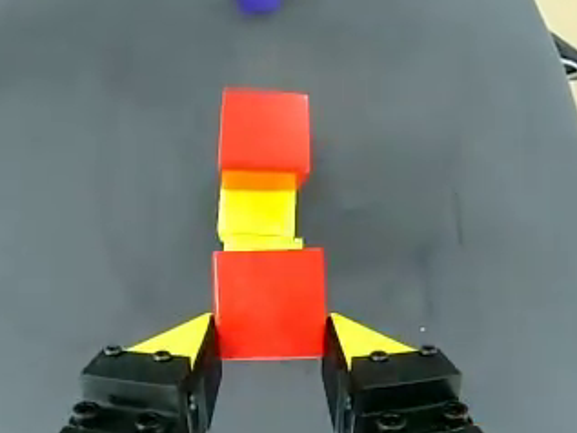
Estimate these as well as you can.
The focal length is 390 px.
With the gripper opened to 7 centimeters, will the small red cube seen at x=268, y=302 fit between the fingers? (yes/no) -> yes
